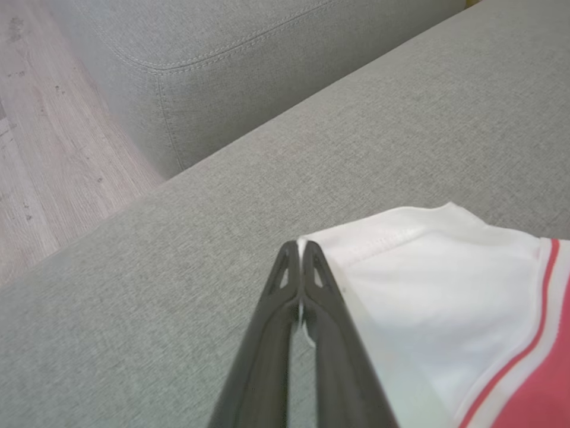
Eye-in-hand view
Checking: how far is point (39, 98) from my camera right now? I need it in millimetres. Approximately 770 mm.
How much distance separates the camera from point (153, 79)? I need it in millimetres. I'd estimate 311 mm.
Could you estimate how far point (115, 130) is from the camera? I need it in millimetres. It's about 712 mm away.
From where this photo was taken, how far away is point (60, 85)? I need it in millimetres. About 788 mm.
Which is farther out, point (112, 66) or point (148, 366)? Point (112, 66) is the farther one.
